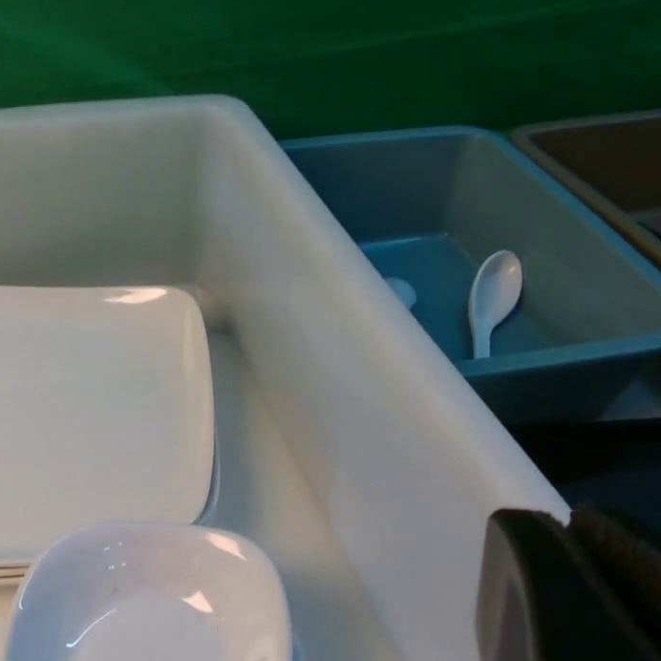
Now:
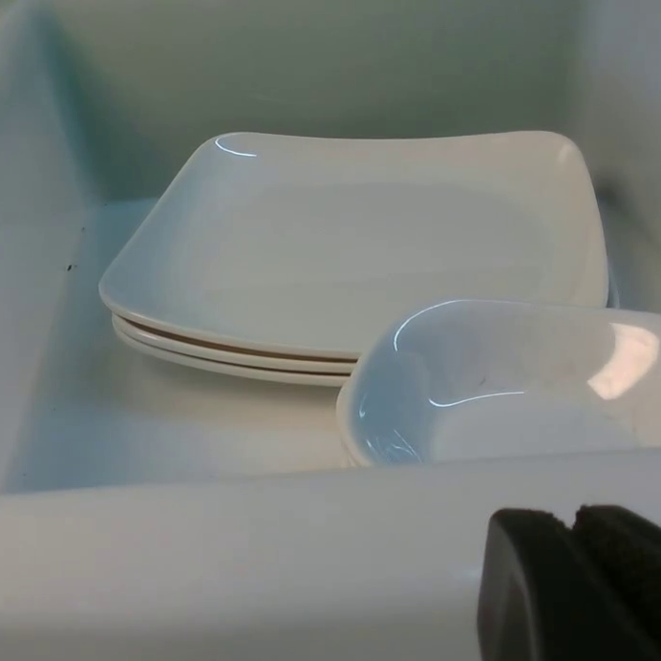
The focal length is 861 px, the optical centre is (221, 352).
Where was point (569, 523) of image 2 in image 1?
on the gripper
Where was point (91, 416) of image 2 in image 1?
out of view
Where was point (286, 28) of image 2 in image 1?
out of view
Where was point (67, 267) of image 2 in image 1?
out of view
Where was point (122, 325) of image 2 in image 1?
out of view
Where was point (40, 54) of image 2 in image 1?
out of view
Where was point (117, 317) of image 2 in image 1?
out of view
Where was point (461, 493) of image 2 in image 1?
out of view
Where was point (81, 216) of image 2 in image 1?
out of view
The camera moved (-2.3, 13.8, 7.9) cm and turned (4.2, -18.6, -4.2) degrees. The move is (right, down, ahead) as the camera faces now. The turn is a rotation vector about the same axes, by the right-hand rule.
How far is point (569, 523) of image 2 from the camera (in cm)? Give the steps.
In image 1: it moves with the camera, so can't triangulate
Depth ~ 13.7 cm
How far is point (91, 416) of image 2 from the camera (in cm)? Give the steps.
In image 1: out of view, so can't triangulate
Depth ~ 40.2 cm
